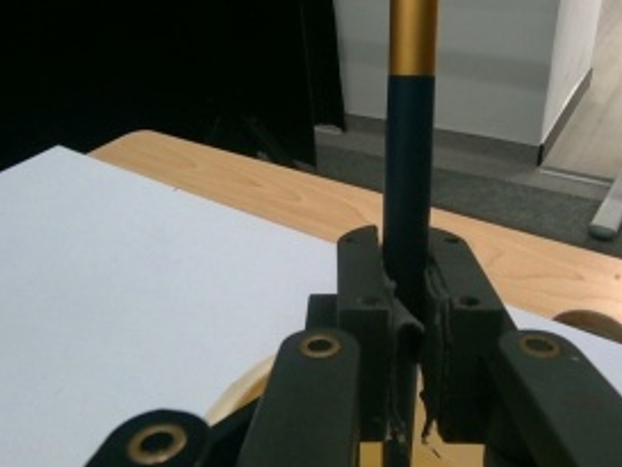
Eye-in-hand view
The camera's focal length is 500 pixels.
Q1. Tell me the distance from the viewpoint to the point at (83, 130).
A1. It's about 1111mm away.

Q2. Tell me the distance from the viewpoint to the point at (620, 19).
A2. It's about 2791mm away.

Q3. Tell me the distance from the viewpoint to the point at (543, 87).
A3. It's about 1476mm away.

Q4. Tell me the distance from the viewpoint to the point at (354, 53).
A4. It's about 1823mm away.

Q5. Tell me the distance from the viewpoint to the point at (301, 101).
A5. It's about 1374mm away.

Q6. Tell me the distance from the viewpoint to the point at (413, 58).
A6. It's about 82mm away.

